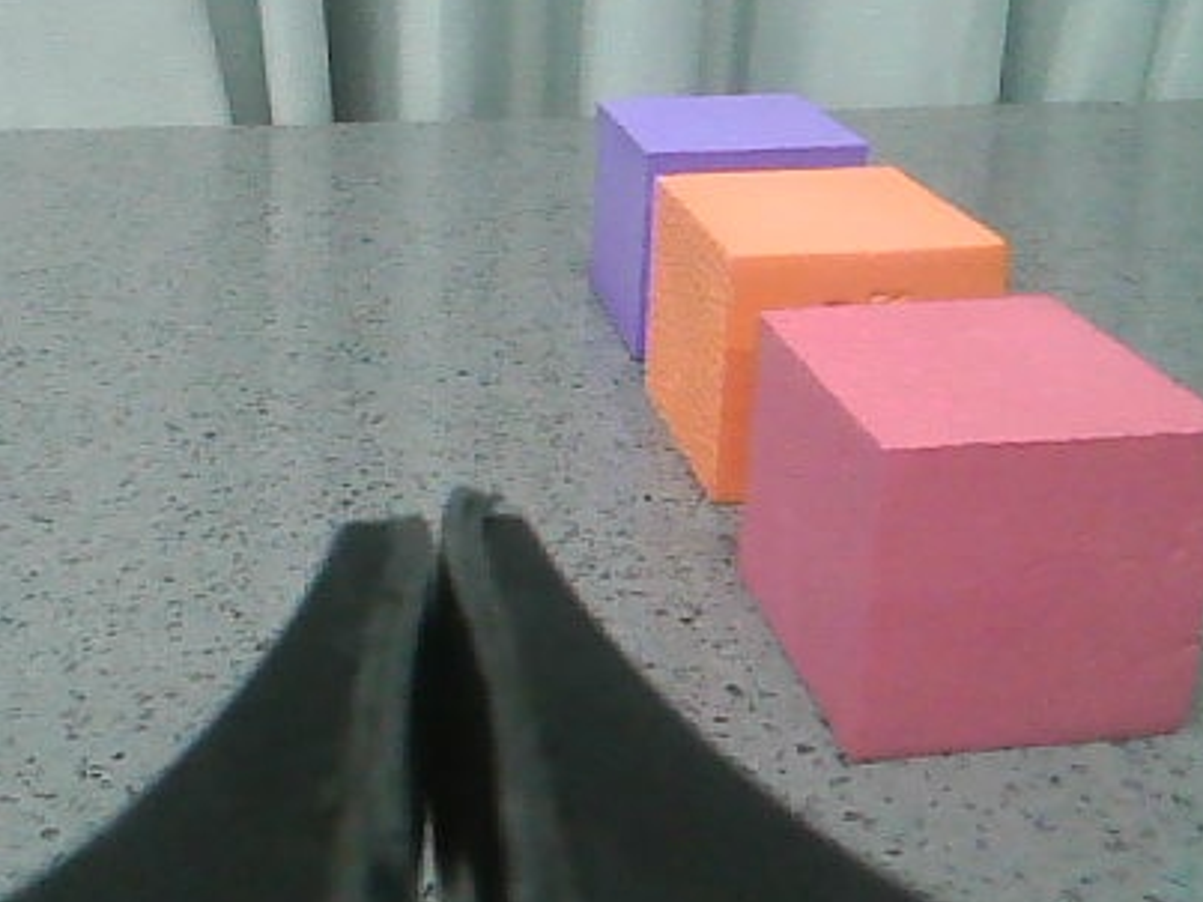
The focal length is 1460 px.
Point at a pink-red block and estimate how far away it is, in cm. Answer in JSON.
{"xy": [980, 527], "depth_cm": 23.4}
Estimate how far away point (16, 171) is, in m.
0.579
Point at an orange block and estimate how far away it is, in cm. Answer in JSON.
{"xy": [747, 243], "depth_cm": 31.6}
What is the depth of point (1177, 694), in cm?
25.0
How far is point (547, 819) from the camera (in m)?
0.073
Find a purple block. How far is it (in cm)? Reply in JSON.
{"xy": [655, 138], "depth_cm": 39.6}
